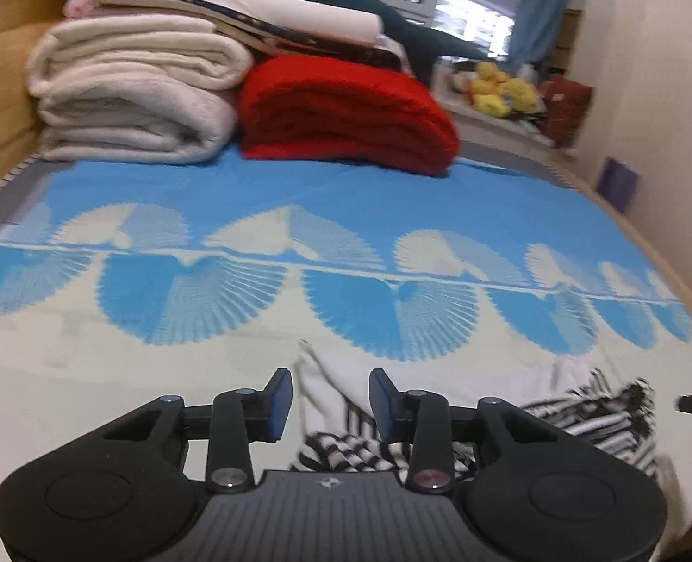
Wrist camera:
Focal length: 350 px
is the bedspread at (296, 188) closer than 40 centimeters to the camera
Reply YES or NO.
NO

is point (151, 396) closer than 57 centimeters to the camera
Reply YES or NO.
YES

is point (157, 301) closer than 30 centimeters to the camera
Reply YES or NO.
NO

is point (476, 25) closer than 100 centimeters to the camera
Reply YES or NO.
NO

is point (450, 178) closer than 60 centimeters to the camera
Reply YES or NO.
NO

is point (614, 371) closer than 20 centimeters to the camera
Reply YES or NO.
NO

